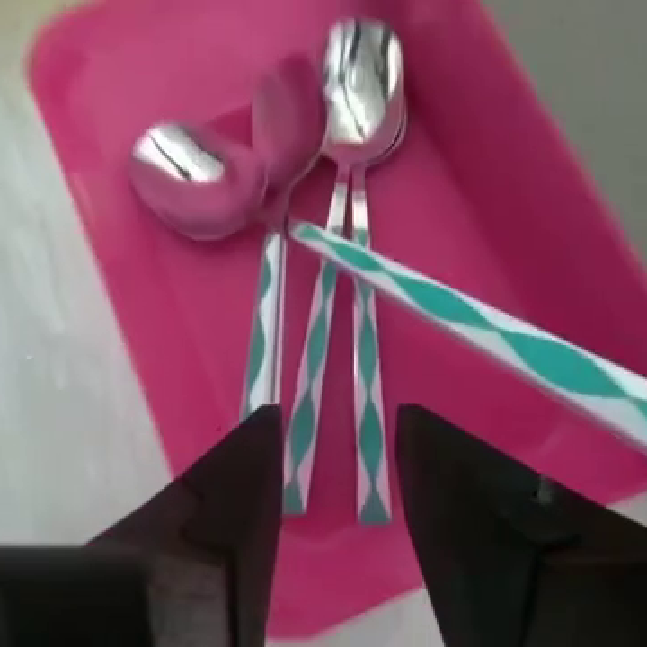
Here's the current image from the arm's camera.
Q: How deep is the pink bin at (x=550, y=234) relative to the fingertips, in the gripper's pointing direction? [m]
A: The pink bin at (x=550, y=234) is 0.073 m ahead.
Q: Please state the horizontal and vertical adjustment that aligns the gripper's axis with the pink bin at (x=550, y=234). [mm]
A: The gripper should go 69 mm to the right and 21 mm up.
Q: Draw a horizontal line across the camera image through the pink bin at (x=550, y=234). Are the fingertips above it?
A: No.
